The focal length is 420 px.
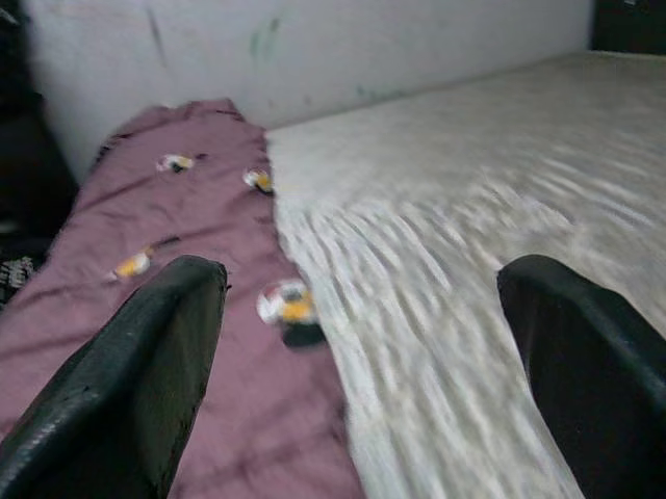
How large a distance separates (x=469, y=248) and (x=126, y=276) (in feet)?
1.728

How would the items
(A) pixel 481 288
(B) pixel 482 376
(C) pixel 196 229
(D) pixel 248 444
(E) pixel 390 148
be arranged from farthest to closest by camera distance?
(E) pixel 390 148
(C) pixel 196 229
(A) pixel 481 288
(B) pixel 482 376
(D) pixel 248 444

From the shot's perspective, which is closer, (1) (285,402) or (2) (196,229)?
(1) (285,402)

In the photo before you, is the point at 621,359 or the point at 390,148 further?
the point at 390,148

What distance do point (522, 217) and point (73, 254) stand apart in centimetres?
79.0

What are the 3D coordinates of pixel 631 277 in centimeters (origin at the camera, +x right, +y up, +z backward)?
(34.0, -3.5, -48.5)

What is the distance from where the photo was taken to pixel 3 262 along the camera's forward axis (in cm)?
101.7

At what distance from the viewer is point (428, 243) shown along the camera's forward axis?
2.054 ft

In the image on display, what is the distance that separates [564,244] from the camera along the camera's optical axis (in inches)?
22.13

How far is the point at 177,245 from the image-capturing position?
716 mm

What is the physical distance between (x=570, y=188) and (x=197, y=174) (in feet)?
2.586

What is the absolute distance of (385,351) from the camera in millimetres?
461

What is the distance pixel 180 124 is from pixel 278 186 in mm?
494

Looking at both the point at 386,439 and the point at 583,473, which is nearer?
the point at 583,473

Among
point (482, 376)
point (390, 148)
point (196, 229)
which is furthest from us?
point (390, 148)

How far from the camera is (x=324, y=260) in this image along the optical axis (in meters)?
0.641

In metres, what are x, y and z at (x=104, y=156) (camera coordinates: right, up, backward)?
(-0.650, 0.254, -1.190)

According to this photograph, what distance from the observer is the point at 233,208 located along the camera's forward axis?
809mm

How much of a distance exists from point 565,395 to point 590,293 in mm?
20

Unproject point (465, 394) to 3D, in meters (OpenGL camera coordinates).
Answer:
(0.123, -0.139, -0.396)

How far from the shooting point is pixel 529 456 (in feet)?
1.106

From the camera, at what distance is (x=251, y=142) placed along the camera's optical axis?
114.4 centimetres

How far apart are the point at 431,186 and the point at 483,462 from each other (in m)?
0.534
